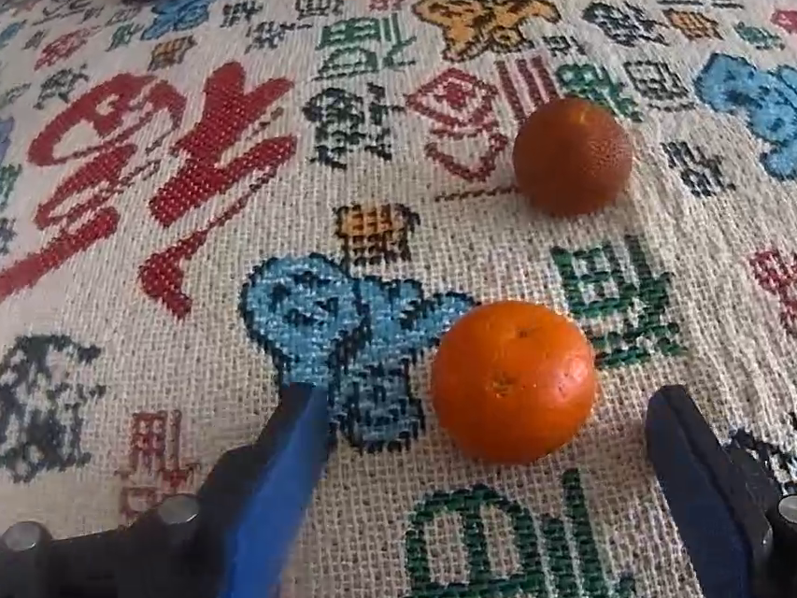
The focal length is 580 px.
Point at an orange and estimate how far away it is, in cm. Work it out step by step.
Pixel: (515, 371)
Edges: (431, 382), (596, 382)
Size in the image = 596 - 431 = 165 px
Actual size: about 3.1 cm
Depth = focal length * actual size / size in the image = 580 * 3.1 / 165 = 10.9 cm
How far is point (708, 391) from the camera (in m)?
0.123
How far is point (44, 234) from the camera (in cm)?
15.4
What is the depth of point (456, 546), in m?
0.104
